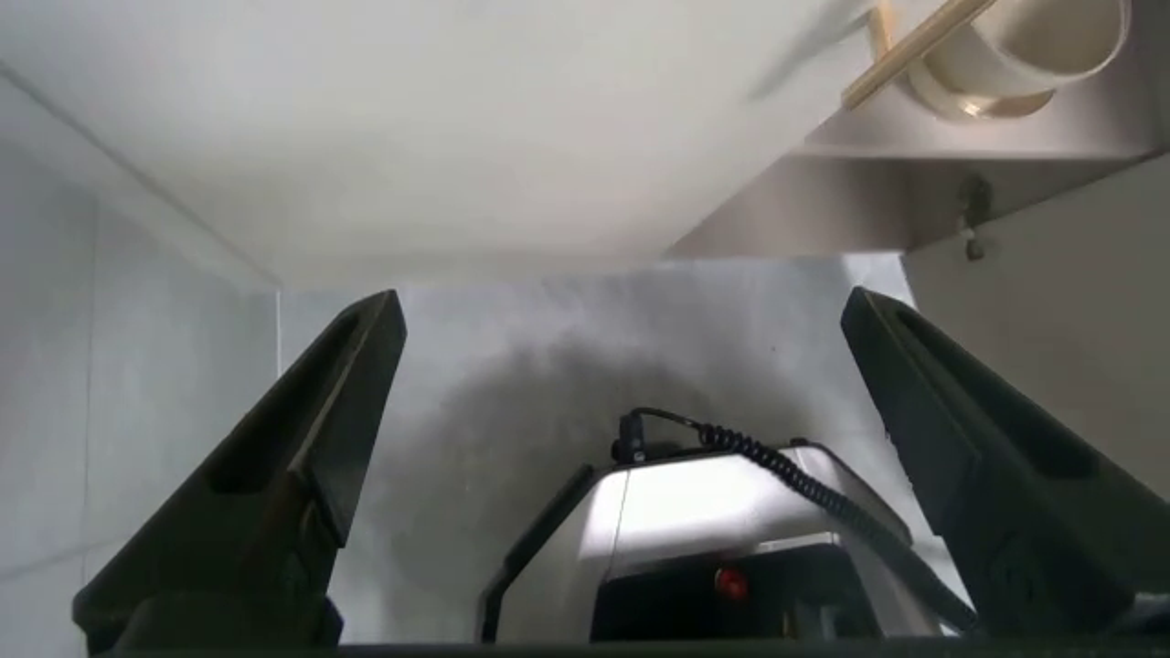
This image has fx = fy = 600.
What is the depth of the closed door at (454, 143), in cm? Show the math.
Physical size ≈ 34.4 cm
Edge pixels: (94, 143), (801, 143)
Size in the image = 801 − 94 = 707 px
Distance = focal length × physical size / size in the image = 600 × 34.4 / 707 = 29.2 cm
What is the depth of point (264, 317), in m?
0.662
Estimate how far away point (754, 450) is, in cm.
55.9
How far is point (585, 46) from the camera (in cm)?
22.2
